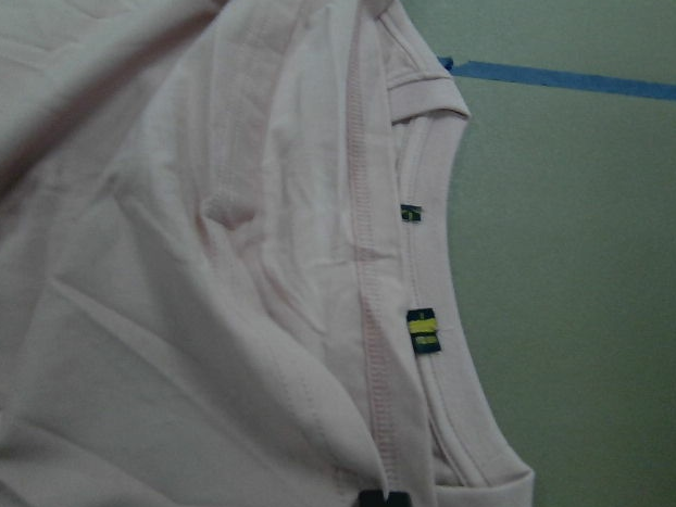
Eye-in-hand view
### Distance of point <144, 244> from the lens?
18.6 cm.

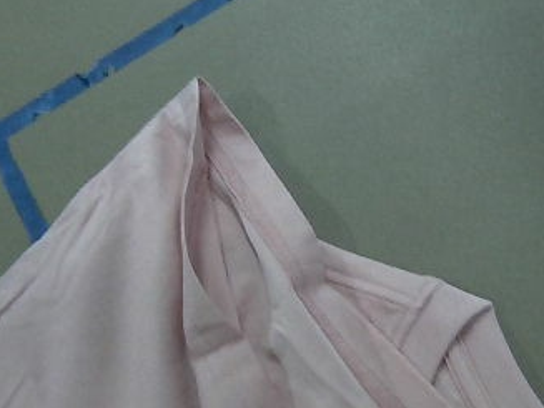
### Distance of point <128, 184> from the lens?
33.1 cm.

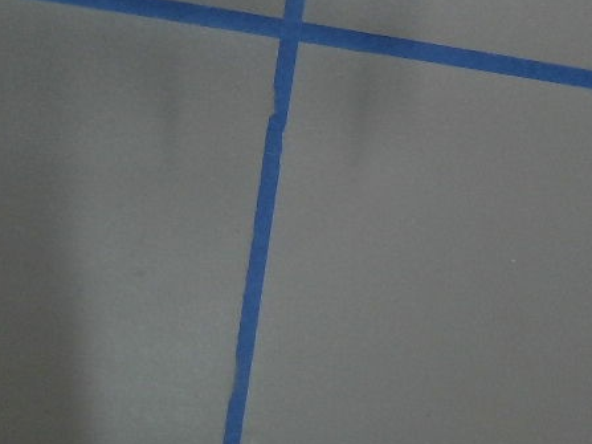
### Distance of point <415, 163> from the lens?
34.5 cm.

